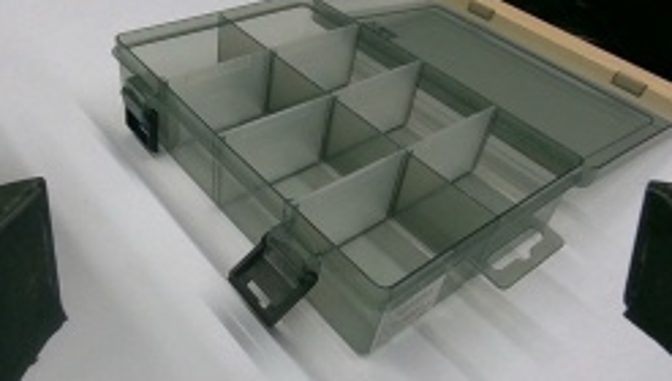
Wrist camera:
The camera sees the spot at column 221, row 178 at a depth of 9.9 in.
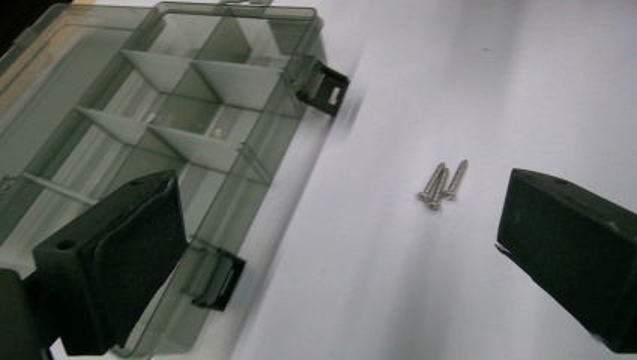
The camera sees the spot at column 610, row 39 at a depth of 7.2 in.
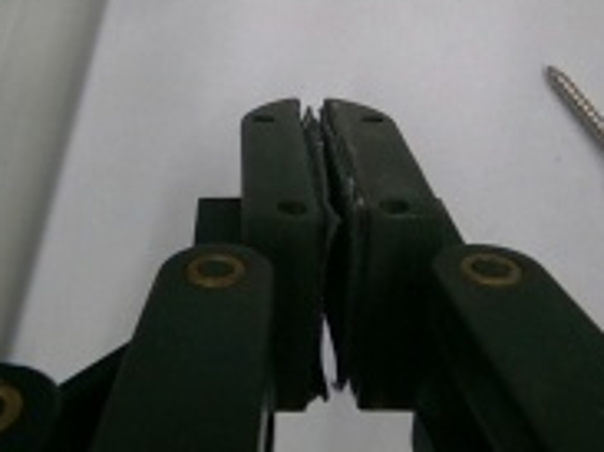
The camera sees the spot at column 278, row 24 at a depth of 5.2 in.
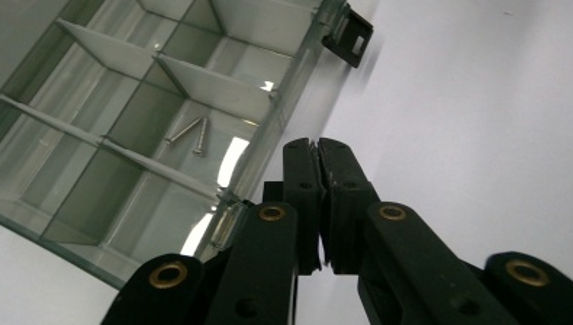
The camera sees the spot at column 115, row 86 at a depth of 7.8 in.
